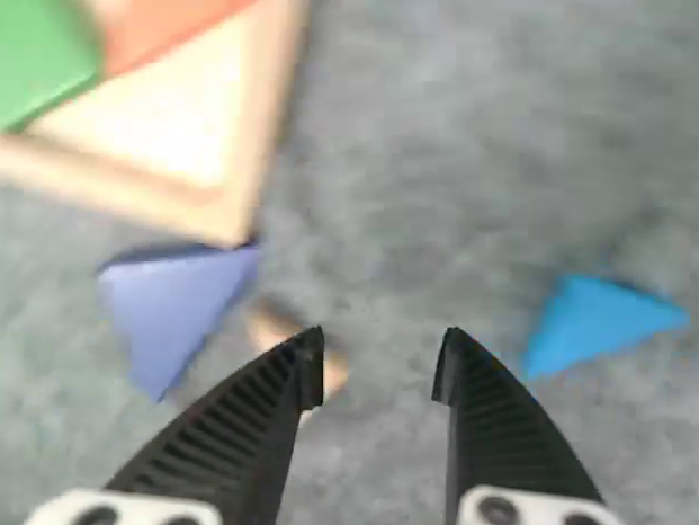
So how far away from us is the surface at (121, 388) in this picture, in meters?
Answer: 0.165 m from the camera.
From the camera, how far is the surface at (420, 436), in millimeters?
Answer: Roughly 168 mm.
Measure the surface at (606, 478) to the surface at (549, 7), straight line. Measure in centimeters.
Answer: I'd say 15.0 cm.
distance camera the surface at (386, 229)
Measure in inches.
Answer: Estimated at 5.5 in.
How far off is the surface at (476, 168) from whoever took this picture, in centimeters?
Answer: Close to 13.4 cm.
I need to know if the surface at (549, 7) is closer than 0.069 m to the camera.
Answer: Nope.
